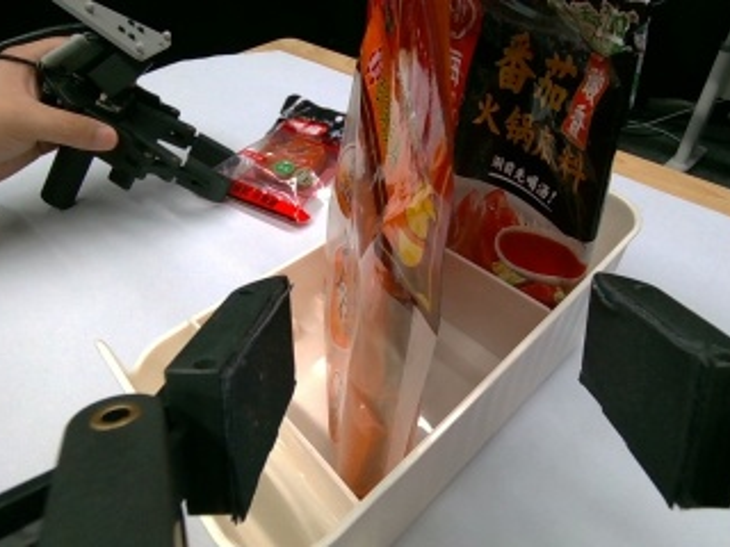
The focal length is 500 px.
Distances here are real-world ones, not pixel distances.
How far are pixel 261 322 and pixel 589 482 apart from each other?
0.22 metres

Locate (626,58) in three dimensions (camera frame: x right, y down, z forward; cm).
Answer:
(8.3, -6.8, 15.1)

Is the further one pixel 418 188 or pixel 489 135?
pixel 489 135

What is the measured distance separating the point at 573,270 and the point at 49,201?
15.86 inches

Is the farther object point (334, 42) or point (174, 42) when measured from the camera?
point (334, 42)

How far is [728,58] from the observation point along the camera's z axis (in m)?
1.32

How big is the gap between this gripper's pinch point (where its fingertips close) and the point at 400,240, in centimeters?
1.6

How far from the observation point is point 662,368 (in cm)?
7.2

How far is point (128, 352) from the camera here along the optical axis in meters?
0.31

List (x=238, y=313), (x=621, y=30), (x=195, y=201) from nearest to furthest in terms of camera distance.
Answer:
(x=238, y=313) → (x=621, y=30) → (x=195, y=201)

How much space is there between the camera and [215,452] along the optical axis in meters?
0.07

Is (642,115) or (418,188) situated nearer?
(418,188)

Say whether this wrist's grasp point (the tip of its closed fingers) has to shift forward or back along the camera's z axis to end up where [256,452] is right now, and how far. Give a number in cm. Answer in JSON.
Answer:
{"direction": "back", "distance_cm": 3.2}

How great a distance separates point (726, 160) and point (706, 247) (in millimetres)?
1626

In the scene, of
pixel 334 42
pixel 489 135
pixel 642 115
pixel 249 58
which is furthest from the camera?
pixel 642 115

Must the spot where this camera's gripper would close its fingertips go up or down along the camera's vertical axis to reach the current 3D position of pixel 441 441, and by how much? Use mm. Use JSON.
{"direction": "down", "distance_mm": 50}

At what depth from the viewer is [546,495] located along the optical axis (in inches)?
9.09

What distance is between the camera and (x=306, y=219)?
0.39 m

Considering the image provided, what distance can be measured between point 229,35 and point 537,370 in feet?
4.82

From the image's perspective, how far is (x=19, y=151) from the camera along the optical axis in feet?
1.20

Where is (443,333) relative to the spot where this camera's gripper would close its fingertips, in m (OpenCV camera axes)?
(0.032, 0.031, 0.191)

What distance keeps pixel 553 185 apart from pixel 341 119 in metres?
0.31

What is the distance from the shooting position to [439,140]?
0.306 ft

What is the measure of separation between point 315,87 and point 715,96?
4.601 ft

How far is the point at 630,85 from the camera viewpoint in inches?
6.23

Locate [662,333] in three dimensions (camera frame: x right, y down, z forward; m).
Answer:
(0.045, 0.009, 0.072)

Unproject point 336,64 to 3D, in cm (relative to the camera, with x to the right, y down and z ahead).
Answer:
(-3.7, -28.0, 66.8)
